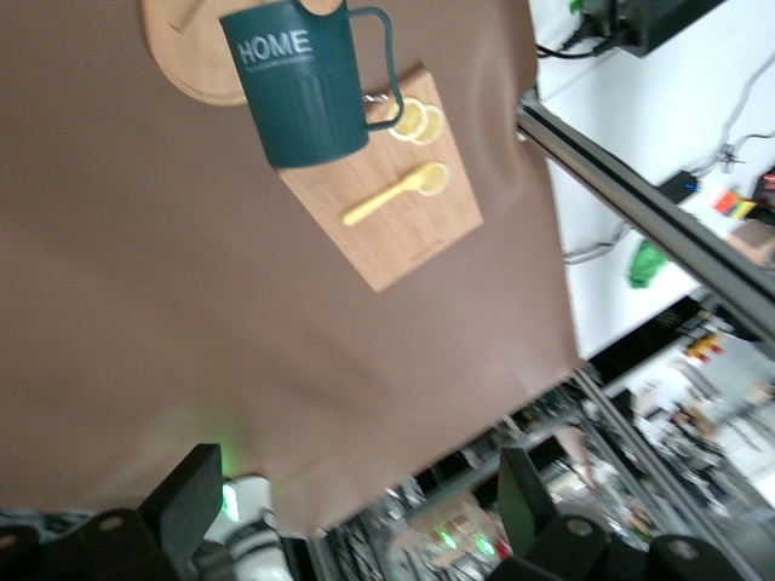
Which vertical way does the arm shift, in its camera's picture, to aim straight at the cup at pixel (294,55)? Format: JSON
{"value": "up"}

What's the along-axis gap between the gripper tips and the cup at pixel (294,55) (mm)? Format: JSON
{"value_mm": 131}

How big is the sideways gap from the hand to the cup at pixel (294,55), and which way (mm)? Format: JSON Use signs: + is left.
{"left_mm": 47}

